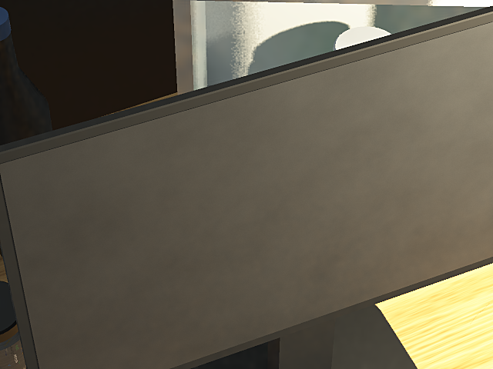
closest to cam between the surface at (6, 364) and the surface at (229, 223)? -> the surface at (229, 223)
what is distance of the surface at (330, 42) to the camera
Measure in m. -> roughly 1.43 meters
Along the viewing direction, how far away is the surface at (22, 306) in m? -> roughly 0.94 meters
